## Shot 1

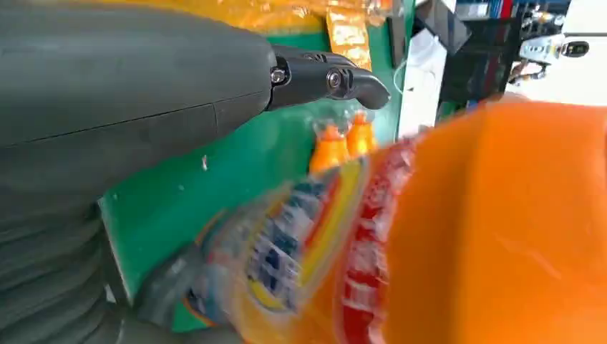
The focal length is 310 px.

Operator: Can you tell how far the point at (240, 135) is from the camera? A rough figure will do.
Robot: About 0.37 meters.
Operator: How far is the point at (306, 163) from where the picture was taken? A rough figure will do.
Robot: About 0.51 meters.
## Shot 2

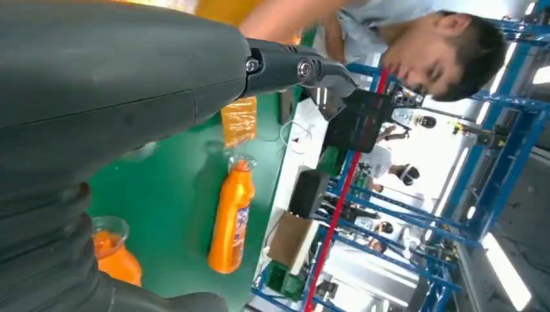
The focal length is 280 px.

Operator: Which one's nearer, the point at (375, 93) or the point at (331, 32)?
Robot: The point at (331, 32).
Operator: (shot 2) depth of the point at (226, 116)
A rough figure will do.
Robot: About 0.49 meters.
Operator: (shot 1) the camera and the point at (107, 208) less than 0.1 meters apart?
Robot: No.
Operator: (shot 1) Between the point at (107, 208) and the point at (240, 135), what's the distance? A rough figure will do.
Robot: About 0.16 meters.
